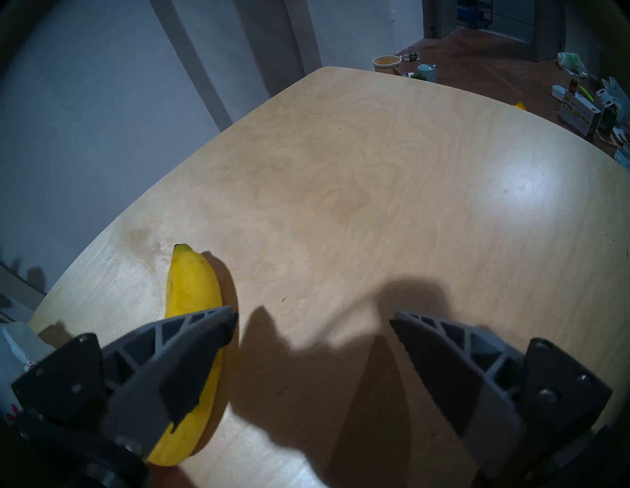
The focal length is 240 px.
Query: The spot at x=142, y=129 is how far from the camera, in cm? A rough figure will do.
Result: Approximately 91 cm
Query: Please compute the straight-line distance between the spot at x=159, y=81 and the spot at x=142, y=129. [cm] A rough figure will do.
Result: Approximately 22 cm
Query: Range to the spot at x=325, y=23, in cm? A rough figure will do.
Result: Approximately 124 cm
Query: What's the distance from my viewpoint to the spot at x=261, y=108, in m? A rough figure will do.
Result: Approximately 0.30 m
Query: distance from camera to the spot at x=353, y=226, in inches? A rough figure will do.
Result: Approximately 6 in
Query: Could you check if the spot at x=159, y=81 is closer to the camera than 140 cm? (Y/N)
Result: Y
